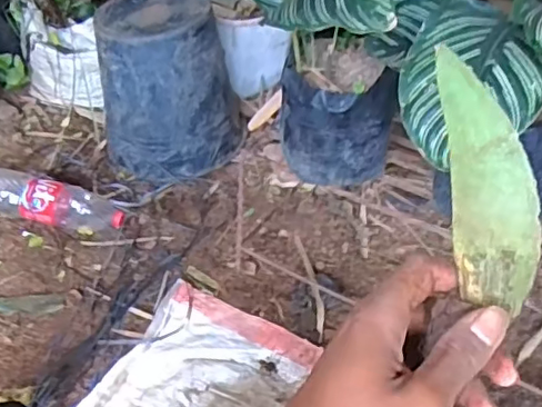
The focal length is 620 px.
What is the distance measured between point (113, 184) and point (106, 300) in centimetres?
36.4

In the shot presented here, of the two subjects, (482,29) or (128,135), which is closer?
(482,29)

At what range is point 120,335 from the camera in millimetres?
1014

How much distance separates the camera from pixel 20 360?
95.8 centimetres

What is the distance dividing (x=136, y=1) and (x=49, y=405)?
870 millimetres

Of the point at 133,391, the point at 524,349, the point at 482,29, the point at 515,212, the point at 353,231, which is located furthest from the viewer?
the point at 353,231

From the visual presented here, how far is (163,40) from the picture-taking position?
1.182 meters

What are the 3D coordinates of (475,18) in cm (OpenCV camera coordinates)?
(20.1, -18.3, 63.6)

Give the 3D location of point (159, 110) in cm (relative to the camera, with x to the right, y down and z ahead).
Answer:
(-23.1, -19.1, 125.6)

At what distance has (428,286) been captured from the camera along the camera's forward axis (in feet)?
1.029

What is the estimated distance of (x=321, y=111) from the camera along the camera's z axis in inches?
30.84

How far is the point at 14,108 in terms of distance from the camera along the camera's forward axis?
60.41 inches

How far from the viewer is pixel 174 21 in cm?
122.3

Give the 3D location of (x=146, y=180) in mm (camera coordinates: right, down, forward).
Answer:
(-277, -50, 1345)

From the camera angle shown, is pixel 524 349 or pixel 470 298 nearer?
pixel 470 298

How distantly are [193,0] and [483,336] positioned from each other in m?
1.146

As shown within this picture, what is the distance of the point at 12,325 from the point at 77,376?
16.7cm

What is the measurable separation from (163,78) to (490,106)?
3.236 ft

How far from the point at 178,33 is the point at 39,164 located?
1.506ft

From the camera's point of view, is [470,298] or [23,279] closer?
[470,298]

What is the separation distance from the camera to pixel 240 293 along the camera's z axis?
109.8 centimetres

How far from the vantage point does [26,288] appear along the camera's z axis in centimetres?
107.6

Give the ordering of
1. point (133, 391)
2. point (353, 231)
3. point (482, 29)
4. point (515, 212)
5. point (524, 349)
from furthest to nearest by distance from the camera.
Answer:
point (353, 231)
point (524, 349)
point (133, 391)
point (482, 29)
point (515, 212)
